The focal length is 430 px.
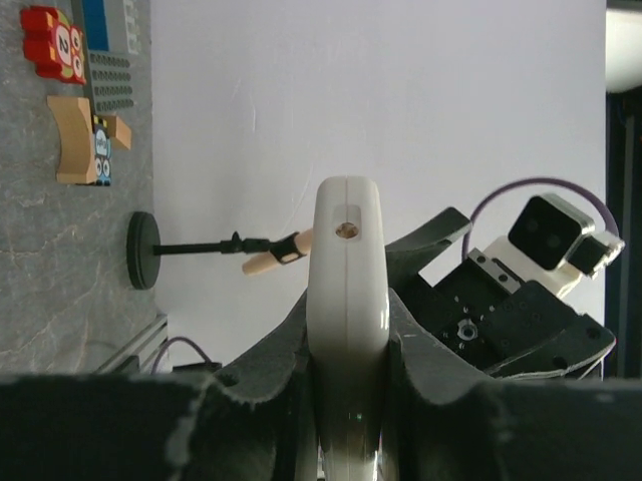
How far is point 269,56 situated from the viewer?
0.819 meters

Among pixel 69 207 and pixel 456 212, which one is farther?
pixel 69 207

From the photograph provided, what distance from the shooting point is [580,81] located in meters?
0.891

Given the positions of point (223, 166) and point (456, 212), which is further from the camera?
point (223, 166)

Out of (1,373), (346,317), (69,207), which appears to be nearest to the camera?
(346,317)

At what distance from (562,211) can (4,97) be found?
40.1cm

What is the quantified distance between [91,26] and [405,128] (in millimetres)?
569

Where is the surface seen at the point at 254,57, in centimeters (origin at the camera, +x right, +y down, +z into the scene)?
(-12.3, -34.1, 81.6)

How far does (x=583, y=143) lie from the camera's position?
89.7 cm

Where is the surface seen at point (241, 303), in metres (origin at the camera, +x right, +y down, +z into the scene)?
(-0.149, 0.119, 0.832)

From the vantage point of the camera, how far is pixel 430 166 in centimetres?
86.2

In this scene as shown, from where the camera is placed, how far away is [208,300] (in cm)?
82.5

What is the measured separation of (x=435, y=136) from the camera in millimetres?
860

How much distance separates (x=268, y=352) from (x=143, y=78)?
2.338 feet

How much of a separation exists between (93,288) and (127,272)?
4.80 inches

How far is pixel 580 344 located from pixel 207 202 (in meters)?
0.698

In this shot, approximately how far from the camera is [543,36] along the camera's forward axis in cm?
87.7

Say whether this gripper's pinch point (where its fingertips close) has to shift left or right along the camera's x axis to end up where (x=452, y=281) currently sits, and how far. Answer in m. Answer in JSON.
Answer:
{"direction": "right", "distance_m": 0.082}

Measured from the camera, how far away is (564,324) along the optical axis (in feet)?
0.813

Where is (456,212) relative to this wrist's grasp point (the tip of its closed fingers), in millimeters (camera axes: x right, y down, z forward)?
(86, -39, 150)

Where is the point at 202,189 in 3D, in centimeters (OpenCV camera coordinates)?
(-21.6, -9.3, 81.4)

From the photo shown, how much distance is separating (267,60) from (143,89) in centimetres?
23.9

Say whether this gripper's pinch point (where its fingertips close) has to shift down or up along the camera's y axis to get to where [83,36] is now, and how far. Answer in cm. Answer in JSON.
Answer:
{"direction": "up", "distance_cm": 22.0}

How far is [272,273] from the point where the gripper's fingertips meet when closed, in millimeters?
695

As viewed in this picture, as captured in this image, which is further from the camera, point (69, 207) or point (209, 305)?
point (209, 305)

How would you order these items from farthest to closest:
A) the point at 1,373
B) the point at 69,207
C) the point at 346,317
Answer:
the point at 69,207
the point at 1,373
the point at 346,317

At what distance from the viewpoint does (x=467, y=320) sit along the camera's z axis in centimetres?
27.6
